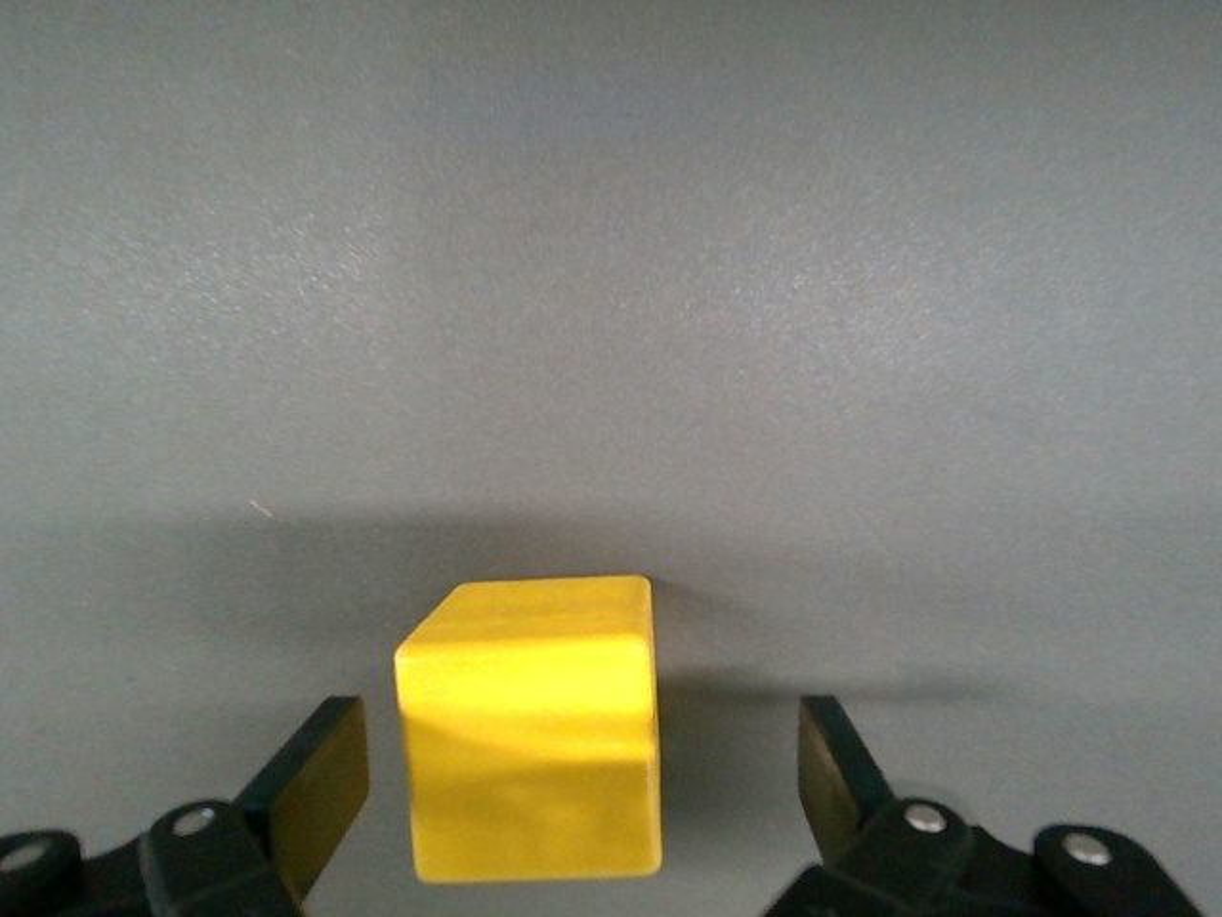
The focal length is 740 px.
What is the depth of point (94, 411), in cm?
18.5
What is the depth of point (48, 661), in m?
0.191
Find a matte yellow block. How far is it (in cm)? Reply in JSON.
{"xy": [527, 688], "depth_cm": 13.1}
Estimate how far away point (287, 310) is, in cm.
18.2
